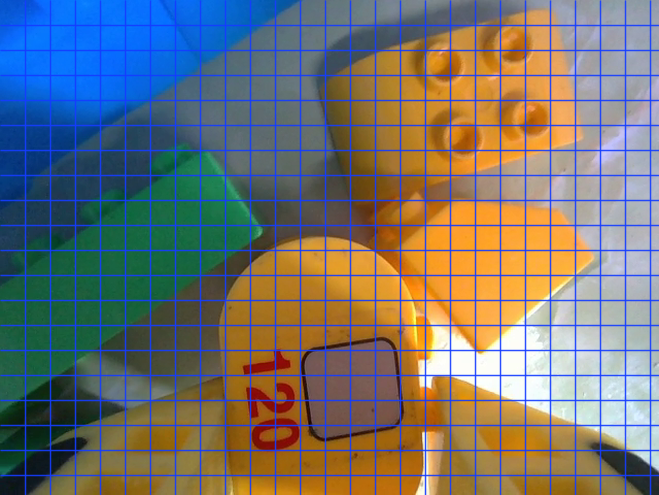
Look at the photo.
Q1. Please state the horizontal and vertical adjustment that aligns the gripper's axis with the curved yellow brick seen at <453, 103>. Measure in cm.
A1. right: 2.6 cm / up: 5.7 cm

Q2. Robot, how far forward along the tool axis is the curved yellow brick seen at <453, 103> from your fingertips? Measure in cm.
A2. 2.5 cm

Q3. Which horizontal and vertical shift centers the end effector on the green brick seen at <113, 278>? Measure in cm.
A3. left: 4.1 cm / up: 3.1 cm

